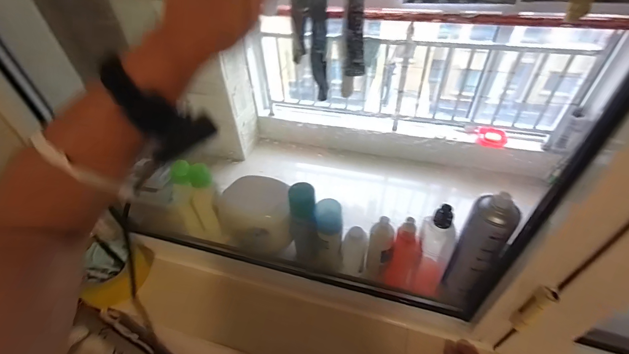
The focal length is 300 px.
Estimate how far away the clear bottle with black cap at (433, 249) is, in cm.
54.8
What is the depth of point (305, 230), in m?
0.575
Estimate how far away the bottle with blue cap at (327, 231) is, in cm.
59.2
